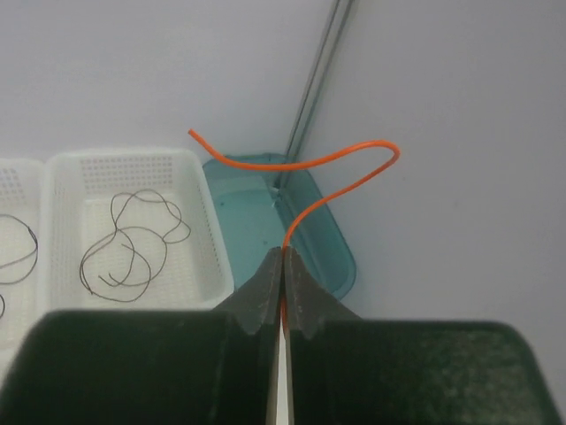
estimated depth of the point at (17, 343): 506 mm
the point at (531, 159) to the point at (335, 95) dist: 372 mm
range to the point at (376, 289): 609 mm
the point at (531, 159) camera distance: 349 mm
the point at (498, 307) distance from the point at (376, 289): 227 mm
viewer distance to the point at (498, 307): 402 mm
